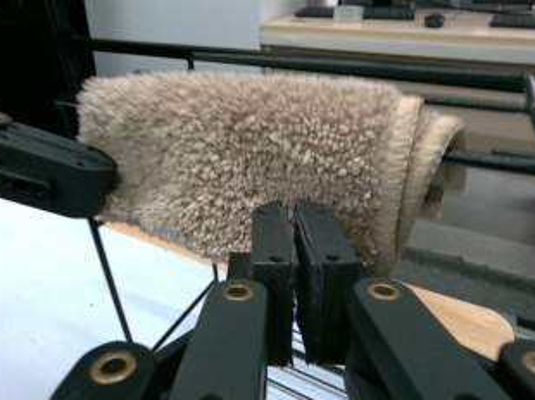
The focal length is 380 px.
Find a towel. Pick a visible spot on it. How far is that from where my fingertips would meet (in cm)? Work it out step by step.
Where the fingertips would meet: pixel (286, 228), depth ≈ 11.2 cm
Towel: pixel (225, 142), depth ≈ 14.6 cm
Forward = object depth − fingertip depth = 14.6 − 11.2 = 3.4 cm
Right of the fingertips ≈ -2.1 cm
Down from the fingertips ≈ -3.2 cm
Straight-line distance = √(forward² + right² + down²) = √(3.4² + (-2.1)² + (-3.2)²) = 5.1 cm
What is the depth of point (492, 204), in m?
1.66
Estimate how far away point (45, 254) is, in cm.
48.9
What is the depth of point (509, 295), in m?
1.21
